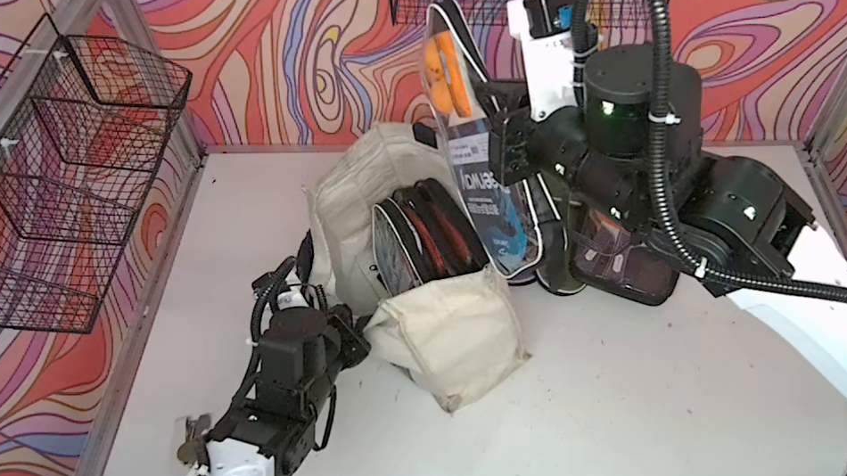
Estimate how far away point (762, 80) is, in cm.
116.7
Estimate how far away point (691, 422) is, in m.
0.901
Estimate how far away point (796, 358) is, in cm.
44.7
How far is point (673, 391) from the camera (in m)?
0.928
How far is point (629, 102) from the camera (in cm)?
39.2
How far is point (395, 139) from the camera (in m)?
0.922
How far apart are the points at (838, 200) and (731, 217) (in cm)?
95.6
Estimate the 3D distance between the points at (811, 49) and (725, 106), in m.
0.167
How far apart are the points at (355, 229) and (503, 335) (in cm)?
31.5
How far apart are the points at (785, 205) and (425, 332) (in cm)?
46.9
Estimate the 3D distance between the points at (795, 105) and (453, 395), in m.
0.830
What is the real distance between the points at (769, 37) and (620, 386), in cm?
63.8
